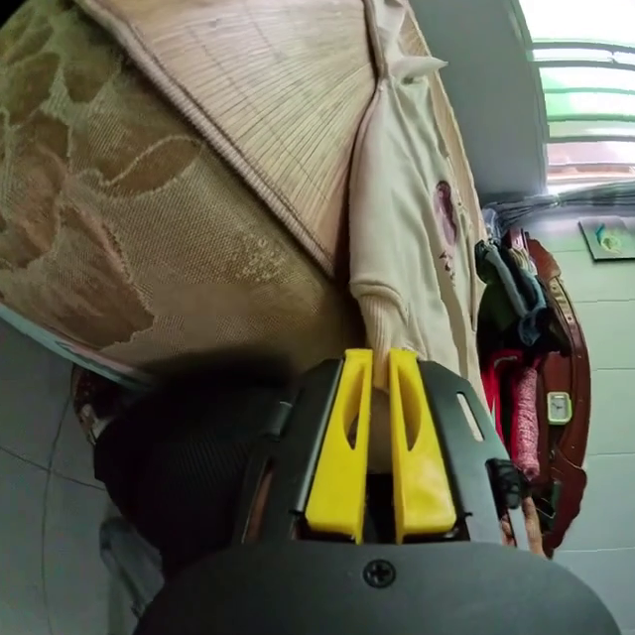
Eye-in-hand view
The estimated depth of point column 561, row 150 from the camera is 1.65 m.
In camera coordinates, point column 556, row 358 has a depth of 1.29 m.
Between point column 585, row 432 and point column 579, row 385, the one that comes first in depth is point column 585, row 432.
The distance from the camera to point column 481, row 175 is 1.98 m.
